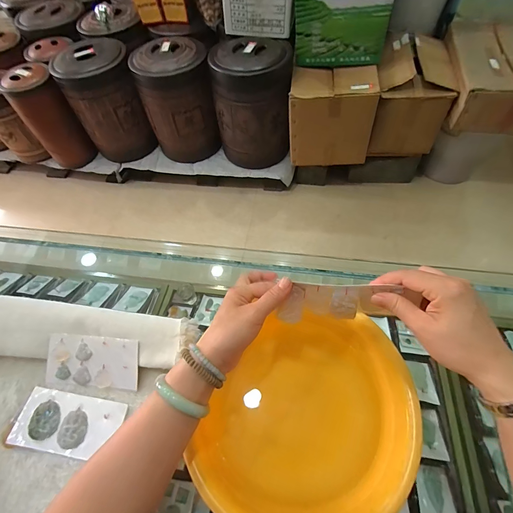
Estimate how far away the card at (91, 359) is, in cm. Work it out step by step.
Opposite edges: (47, 357), (138, 366)
Real size: about 14.3 cm
Apparent size = sqrt((138 - 47)^2 + (366 - 357)^2) = 91 px
Focal length: about 300 px
Depth = focal length * real size / apparent size = 300 * 14.3 / 91 = 47.1 cm
